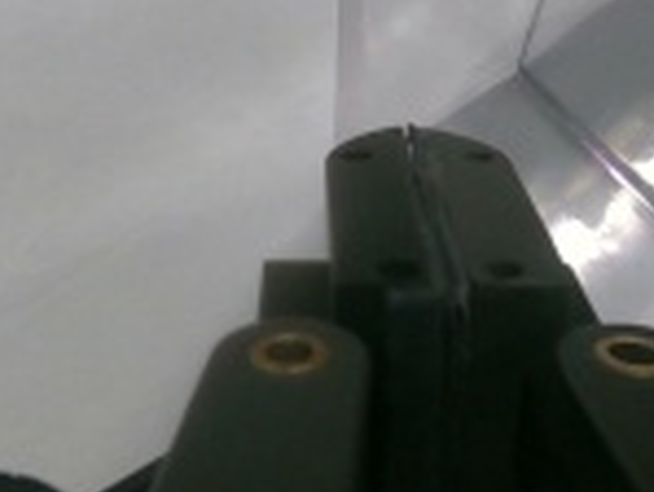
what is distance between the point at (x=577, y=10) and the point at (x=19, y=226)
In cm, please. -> 9.9 centimeters
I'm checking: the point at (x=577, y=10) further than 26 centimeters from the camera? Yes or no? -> no
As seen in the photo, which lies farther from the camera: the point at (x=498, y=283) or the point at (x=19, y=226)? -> the point at (x=19, y=226)
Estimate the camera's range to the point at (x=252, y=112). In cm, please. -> 15.5 centimeters
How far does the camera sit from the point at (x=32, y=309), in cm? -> 13.8 centimeters
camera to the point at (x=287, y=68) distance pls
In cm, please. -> 15.9 centimeters
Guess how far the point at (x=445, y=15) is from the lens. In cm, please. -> 16.5 centimeters
